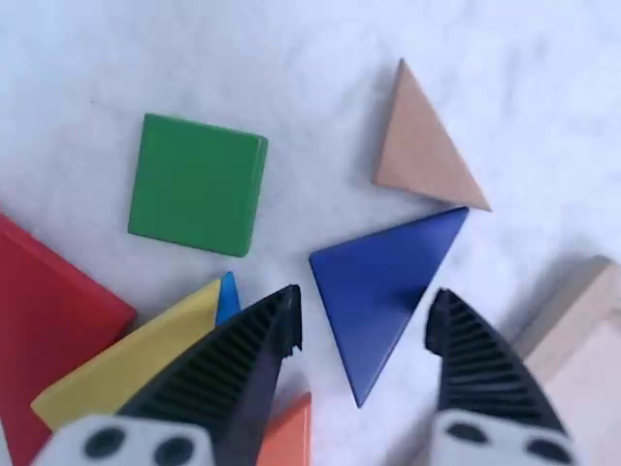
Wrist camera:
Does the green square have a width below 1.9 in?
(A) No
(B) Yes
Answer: B
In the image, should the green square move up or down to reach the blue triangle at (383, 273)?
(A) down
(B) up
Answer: A
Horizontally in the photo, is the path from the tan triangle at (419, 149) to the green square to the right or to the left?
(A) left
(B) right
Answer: A
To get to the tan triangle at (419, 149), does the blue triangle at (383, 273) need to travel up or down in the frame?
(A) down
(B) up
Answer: B
